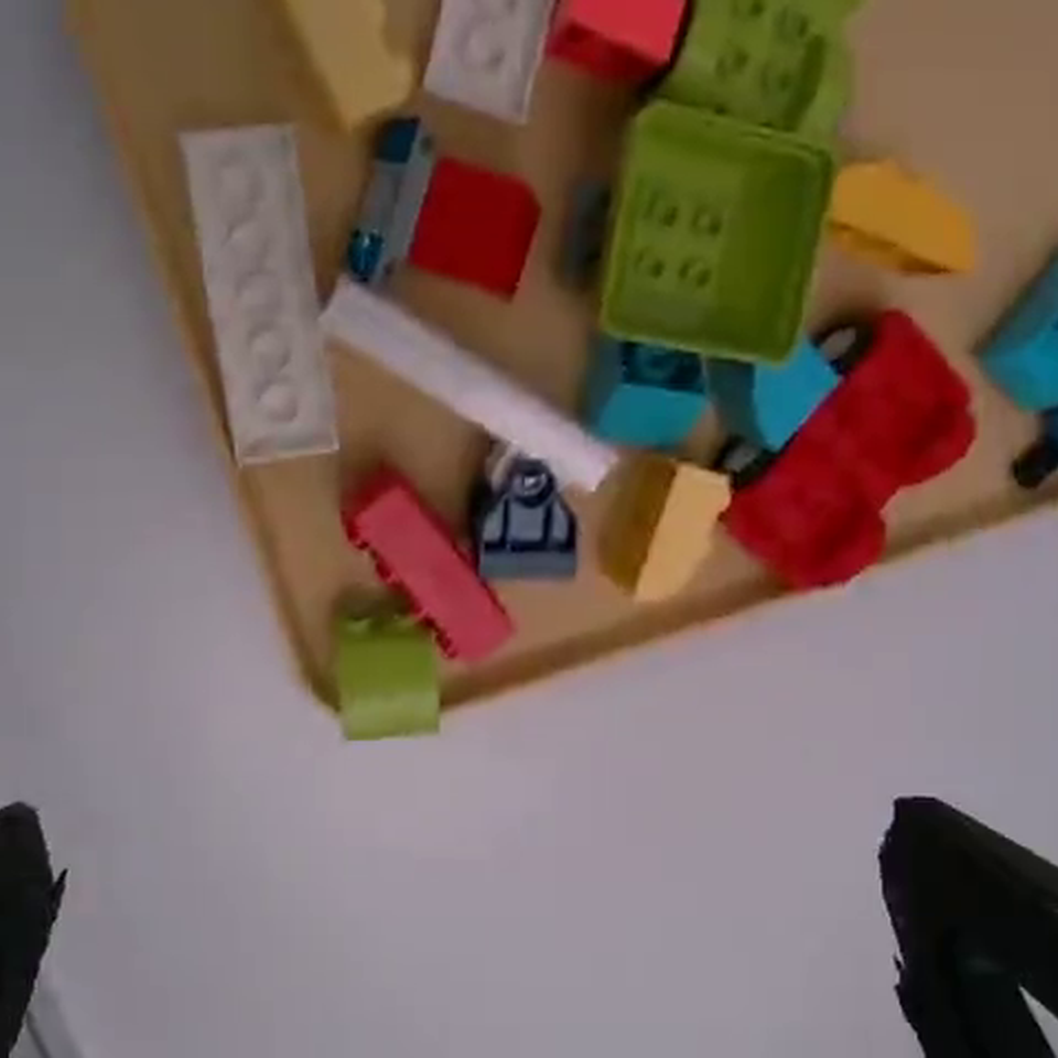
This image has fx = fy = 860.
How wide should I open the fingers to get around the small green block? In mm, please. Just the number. 34
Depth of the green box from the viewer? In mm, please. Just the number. 261
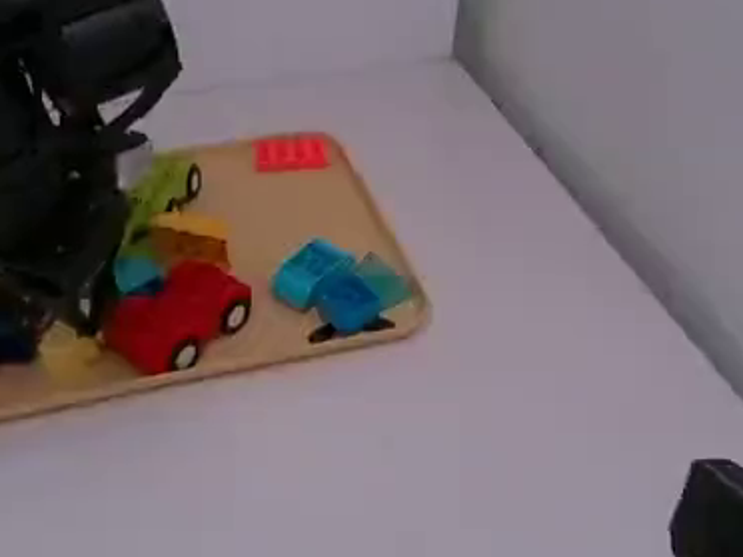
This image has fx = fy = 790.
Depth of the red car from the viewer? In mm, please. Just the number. 520
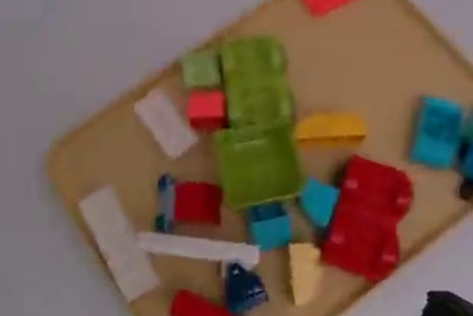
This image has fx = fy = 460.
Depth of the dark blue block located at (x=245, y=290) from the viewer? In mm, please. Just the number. 358
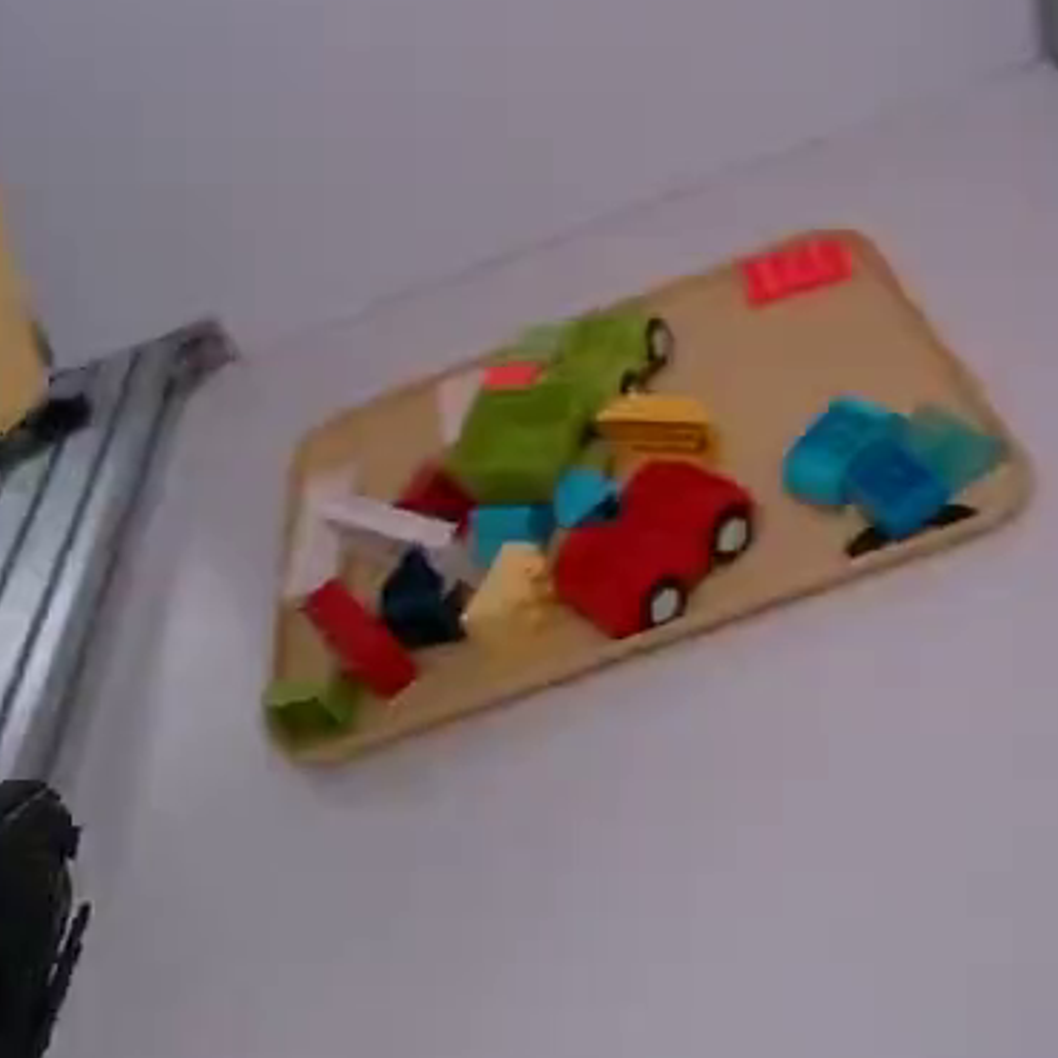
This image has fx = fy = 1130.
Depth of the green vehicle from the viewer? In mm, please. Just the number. 605
